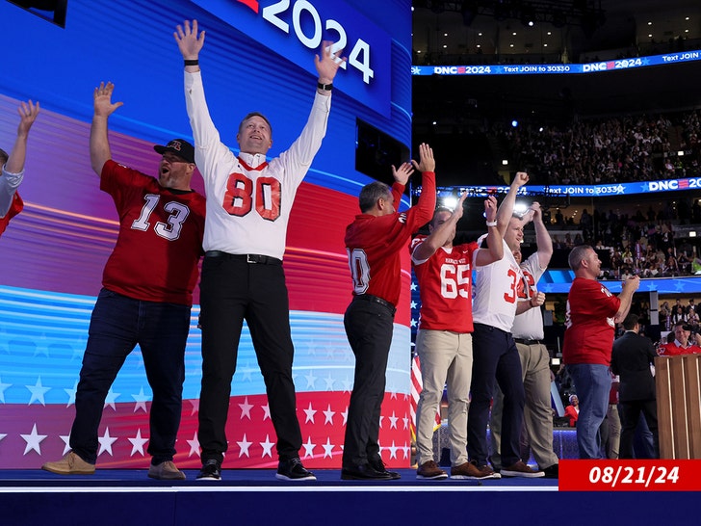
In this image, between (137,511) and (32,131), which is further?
(32,131)

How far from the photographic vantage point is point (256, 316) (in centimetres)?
369

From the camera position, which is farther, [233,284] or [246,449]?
[246,449]

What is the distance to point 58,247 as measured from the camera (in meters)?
4.96

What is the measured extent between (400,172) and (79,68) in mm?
2361

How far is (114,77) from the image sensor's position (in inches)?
211

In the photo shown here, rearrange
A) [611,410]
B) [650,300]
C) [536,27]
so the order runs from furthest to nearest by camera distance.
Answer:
[536,27] → [650,300] → [611,410]

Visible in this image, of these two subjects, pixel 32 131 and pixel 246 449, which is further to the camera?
pixel 246 449

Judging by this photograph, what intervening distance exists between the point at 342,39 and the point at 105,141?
396cm

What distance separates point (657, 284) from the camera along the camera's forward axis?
2691cm

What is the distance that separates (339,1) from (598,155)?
27.6m

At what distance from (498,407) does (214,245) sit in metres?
3.07

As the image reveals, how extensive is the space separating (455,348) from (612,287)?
933 inches

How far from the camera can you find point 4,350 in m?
4.62

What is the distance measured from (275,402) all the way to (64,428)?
194 centimetres

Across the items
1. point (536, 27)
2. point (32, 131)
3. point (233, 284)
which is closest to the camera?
point (233, 284)

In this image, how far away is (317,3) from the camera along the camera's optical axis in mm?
7242

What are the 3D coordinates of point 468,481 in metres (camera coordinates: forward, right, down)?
(3.65, 0.58, 1.08)

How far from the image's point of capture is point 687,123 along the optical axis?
3256cm

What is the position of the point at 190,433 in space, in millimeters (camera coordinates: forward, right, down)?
(5660, -1228, 1302)

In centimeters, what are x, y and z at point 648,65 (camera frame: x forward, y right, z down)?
(3064, 1236, -816)

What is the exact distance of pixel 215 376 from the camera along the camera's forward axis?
3.57 meters

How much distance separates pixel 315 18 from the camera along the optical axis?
23.6 ft
